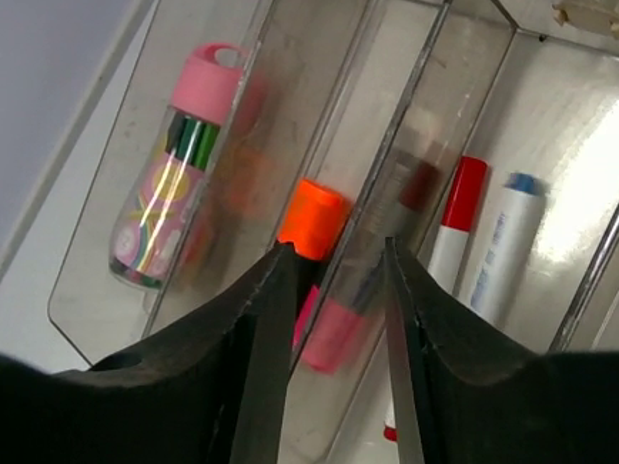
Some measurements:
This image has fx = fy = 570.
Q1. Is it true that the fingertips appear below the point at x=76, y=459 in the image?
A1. No.

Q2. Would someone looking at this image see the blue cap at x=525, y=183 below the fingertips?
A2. No.

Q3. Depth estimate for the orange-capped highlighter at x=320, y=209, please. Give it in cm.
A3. Looks like 26.4 cm.

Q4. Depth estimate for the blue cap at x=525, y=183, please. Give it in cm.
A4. Looks like 22.8 cm.

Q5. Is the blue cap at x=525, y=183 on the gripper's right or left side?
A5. Should be right.

